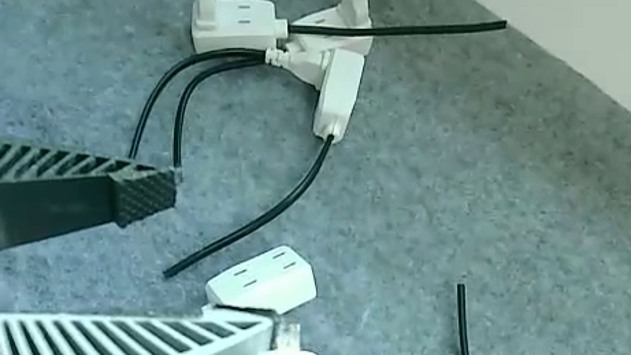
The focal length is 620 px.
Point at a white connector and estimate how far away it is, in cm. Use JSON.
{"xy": [223, 22], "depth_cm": 36.2}
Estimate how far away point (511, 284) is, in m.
0.36
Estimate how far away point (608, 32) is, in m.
0.41
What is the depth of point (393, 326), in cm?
33.1
